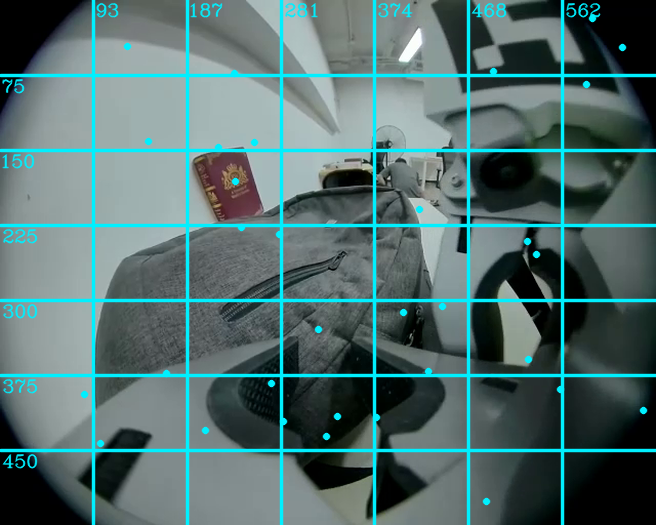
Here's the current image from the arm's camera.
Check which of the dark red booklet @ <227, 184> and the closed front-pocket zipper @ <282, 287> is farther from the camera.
The dark red booklet
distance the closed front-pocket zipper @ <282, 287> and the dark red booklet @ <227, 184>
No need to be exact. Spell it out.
Forty-one centimetres
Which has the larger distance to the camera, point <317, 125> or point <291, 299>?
Point <317, 125>
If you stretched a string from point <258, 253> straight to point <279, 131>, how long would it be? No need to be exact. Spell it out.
Ninety-five centimetres
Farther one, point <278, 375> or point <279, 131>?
Point <279, 131>
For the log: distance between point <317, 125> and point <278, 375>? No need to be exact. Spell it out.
Two hundred thirty-three centimetres
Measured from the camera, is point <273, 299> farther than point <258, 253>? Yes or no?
No
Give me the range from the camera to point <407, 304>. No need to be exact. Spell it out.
Twelve centimetres
